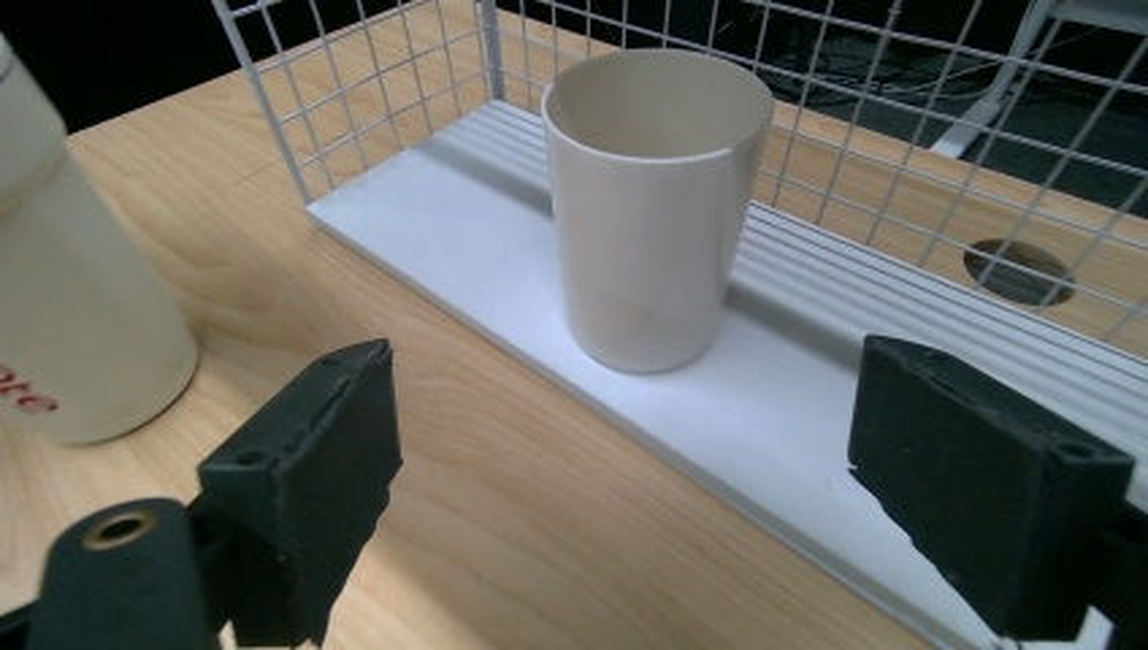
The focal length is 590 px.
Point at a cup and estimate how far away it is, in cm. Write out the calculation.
Position in the image: (656, 115)
Endpoints: (593, 354), (672, 50)
Size in the image = sqrt((672 - 593)**2 + (354 - 50)**2) = 314 px
Actual size ~ 11.6 cm
Distance = focal length * actual size / size in the image = 590 * 11.6 / 314 = 21.8 cm
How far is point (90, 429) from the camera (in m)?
0.237
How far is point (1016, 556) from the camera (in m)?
0.067
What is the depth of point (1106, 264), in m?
0.295
